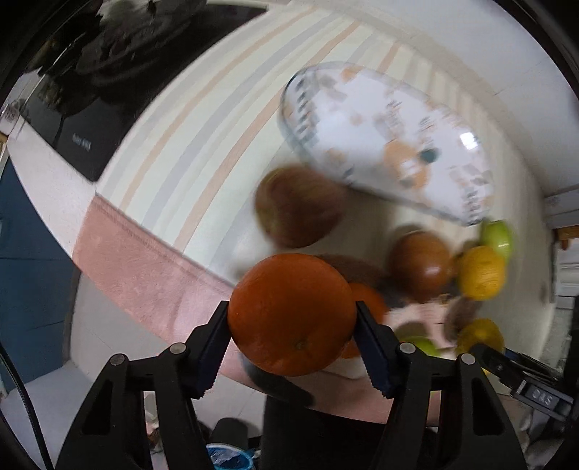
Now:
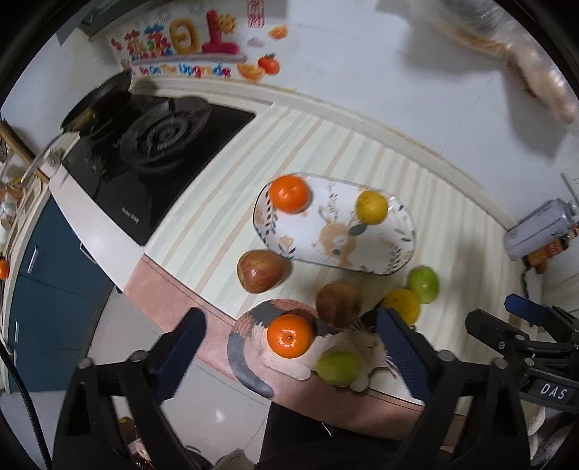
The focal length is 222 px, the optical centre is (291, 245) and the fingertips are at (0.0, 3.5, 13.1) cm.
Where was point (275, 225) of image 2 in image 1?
[316, 129]
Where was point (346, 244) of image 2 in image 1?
[418, 174]
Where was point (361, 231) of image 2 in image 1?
[432, 159]
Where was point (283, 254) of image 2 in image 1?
[334, 177]
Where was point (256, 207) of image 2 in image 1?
[283, 100]
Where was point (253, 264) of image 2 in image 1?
[297, 191]
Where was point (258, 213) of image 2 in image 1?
[288, 110]
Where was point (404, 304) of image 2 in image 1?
[497, 268]
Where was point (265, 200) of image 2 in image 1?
[296, 93]
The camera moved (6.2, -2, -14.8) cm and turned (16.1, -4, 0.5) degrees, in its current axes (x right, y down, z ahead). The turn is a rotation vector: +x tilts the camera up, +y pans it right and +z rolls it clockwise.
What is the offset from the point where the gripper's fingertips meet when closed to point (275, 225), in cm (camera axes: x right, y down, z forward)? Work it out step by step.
Match in image 1: (316, 129)
Lens distortion: large, but it mostly cancels out here
Corrected for the turn = (316, 129) rotated by (-16.1, 4, -0.5) degrees = (328, 199)
Parallax in x = 328 - 275 = 53 px
Pixels from centre = 328 - 291 = 37 px
Depth = (focal length · move right - pixels from centre · move ahead) / parallax = (222 · 6.2 - 37 · (-14.8)) / 53 = (1376.4 - (-547.6)) / 53 = 1924 / 53 = 36.3 cm
Right of the camera = (x - centre x) · depth / focal length = (275 - 291) · 36.3 / 222 = -2.6 cm
Down from the camera = (y - centre y) · depth / focal length = (225 - 245) · 36.3 / 222 = -3.3 cm
From the fingertips = (right, down, depth) - fingertips = (-2.6, -3.3, 36.3) - (0.0, 3.5, 13.1) = (-2.6, -6.8, 23.2) cm
Would the fingertips close on that exact spot? no
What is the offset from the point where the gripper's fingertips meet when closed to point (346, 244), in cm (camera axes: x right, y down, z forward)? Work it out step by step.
Match in image 1: (418, 174)
Lens distortion: too large to triangulate
Depth ≈ 35.4 cm
Right of the camera ≈ 9.1 cm
Down from the camera ≈ -0.1 cm
From the fingertips = (right, down, depth) - fingertips = (9.1, -0.1, 35.4) - (0.0, 3.5, 13.1) = (9.1, -3.6, 22.3) cm
Would the fingertips close on that exact spot? no
